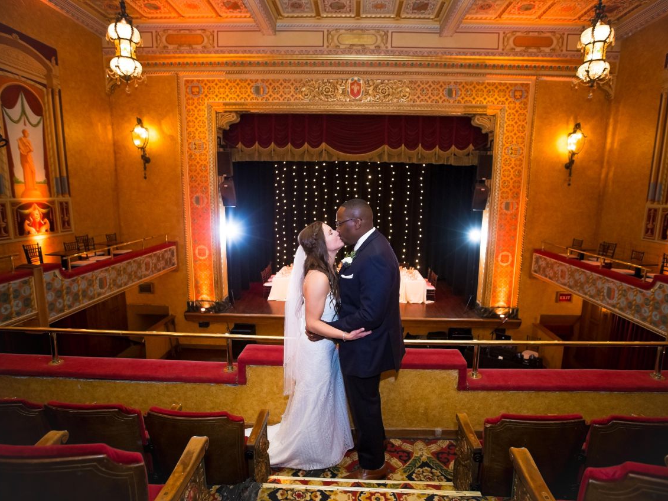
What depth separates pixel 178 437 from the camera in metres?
2.17

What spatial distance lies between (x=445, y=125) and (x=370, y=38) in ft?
8.77

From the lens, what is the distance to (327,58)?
828 centimetres

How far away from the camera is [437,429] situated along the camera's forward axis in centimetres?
284

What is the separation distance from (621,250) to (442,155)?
468 cm

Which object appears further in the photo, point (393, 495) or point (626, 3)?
point (626, 3)

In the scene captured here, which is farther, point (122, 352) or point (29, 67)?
point (122, 352)

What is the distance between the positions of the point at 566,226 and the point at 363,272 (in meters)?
8.79

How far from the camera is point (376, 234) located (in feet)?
7.74

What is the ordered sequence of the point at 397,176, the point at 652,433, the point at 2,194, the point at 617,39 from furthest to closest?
the point at 397,176, the point at 617,39, the point at 2,194, the point at 652,433

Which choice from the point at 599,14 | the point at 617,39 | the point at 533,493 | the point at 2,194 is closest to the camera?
the point at 533,493

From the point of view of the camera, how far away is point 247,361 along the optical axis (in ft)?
9.23

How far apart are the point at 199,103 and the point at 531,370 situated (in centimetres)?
888

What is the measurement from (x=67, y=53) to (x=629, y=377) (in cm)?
1086

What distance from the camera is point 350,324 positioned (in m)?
2.21

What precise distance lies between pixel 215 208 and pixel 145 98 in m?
3.11

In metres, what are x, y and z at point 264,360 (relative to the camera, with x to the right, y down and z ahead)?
(-0.52, 0.83, 2.77)

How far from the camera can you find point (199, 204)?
9239 millimetres

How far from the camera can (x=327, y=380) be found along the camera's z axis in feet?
8.33

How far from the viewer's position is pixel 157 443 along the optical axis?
2.24m

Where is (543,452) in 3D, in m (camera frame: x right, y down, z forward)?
(1.21, 1.16, 2.04)

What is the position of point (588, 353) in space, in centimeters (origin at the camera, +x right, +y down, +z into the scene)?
(640, 259, 882)

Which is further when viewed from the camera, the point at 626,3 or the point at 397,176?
the point at 397,176
